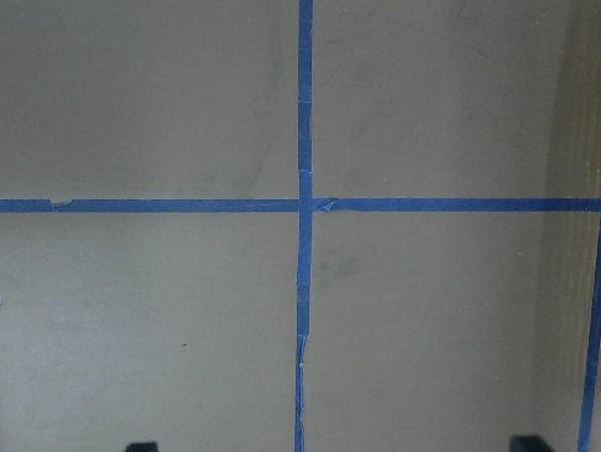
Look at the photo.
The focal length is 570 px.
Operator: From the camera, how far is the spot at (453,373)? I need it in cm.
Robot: 46.0 cm
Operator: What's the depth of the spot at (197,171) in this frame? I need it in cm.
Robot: 42.3 cm
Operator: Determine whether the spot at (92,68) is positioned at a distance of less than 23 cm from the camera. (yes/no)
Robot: no
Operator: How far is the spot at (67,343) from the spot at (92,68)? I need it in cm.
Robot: 20.5 cm
